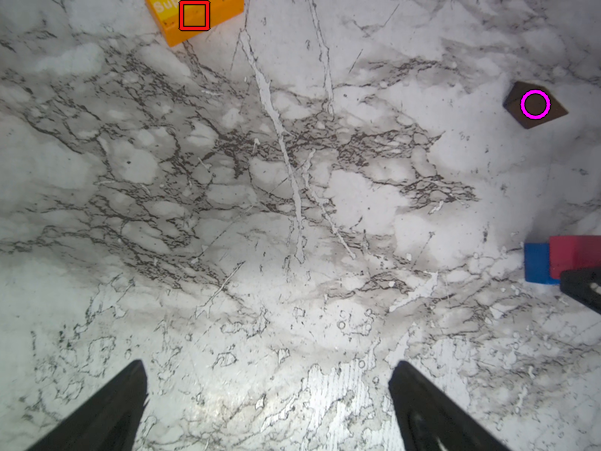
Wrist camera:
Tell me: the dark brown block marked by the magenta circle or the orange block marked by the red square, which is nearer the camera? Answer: The orange block.
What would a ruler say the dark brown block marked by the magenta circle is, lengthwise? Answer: 3.9 centimetres.
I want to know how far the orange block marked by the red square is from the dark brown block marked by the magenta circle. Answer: 25.6 centimetres.
